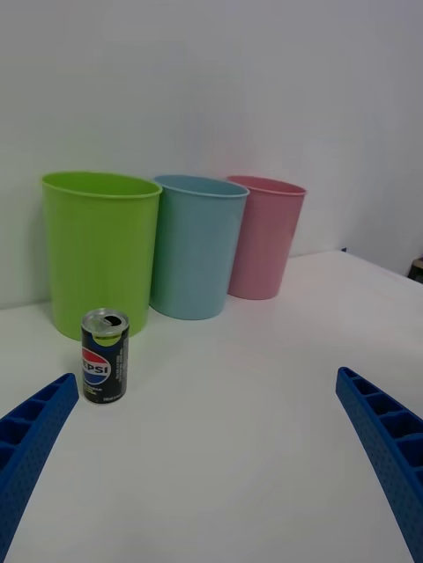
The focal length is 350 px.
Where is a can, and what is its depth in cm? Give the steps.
Pixel: (105, 356)
Edge pixels: (105, 310), (105, 404)
Span in the image = 404 − 310 = 94 px
True span ≈ 11.1 cm
Distance = focal length × true span / span in the image = 350 × 11.1 / 94 = 41.3 cm
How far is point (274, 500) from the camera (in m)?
0.324
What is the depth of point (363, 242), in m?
1.135
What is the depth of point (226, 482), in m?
0.334
